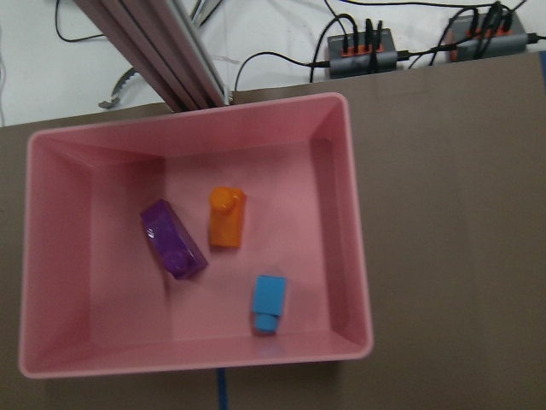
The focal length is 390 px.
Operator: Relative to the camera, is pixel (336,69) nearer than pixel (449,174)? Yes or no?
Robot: No
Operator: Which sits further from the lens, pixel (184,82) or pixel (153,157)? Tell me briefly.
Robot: I'd go with pixel (153,157).
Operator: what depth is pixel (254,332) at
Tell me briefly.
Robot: Maybe 43.4 centimetres.
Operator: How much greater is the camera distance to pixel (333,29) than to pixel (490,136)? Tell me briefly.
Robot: Something like 13.8 centimetres.
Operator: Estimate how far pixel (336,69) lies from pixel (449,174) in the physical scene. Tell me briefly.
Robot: ~20.0 centimetres
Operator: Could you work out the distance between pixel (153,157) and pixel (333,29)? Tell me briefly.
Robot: Around 33.0 centimetres.
